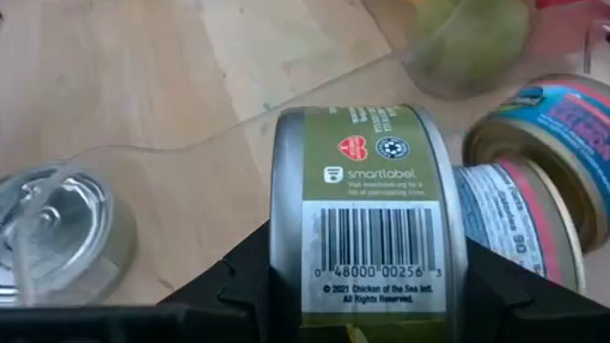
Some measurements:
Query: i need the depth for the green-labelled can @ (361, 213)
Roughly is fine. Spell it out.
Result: eight centimetres
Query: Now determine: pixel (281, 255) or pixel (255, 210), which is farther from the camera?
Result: pixel (255, 210)
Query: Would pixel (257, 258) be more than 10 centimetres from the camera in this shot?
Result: no
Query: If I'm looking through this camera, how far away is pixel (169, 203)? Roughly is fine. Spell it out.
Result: twenty-six centimetres
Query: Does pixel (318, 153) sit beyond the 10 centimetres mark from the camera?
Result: no
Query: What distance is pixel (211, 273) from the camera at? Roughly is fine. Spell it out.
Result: seven centimetres
